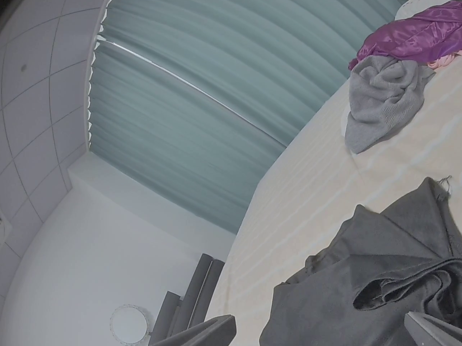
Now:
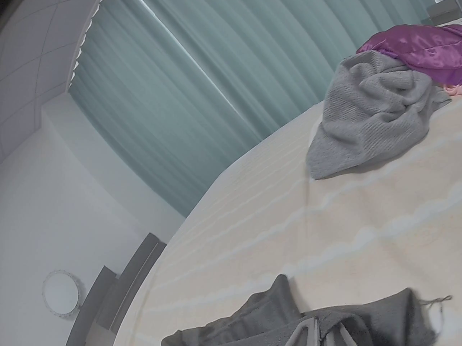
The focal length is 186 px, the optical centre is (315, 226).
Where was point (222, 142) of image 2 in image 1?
[251, 156]
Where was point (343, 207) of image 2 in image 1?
[383, 161]
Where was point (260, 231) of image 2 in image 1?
[328, 198]
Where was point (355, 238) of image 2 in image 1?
[395, 172]
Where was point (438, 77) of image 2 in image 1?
[421, 58]
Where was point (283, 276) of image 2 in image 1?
[360, 205]
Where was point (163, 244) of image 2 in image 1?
[219, 259]
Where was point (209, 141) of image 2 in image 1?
[238, 158]
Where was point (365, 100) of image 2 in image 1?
[376, 92]
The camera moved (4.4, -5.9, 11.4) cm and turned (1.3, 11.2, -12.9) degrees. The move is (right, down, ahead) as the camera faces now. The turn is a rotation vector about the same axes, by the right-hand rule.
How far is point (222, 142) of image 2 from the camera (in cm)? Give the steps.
In image 1: (251, 156)
Lens distortion: too large to triangulate
Depth by eye ≈ 149.3 cm
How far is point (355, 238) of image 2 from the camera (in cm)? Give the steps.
In image 1: (395, 172)
Lens distortion: too large to triangulate
Depth by eye ≈ 15.3 cm
